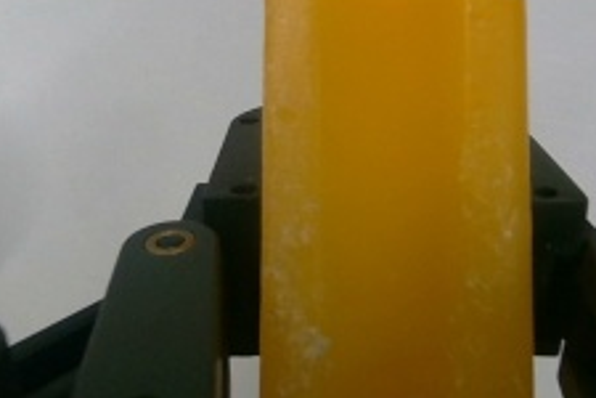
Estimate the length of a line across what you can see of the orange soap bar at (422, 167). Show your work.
Real size ≈ 3.3 cm
Opposite edges: (266, 167), (525, 167)
Apparent size = 525 - 266 = 259 px
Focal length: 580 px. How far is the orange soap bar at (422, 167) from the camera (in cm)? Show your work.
Distance = focal length × real size / apparent size = 580 × 3.3 / 259 = 7.4 cm
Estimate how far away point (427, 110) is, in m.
0.072
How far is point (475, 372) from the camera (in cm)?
7.0
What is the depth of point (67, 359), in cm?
7.3
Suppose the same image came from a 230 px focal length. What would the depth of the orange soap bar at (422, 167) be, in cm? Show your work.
Distance = focal length × real size / apparent size = 230 × 3.3 / 259 = 2.9 cm
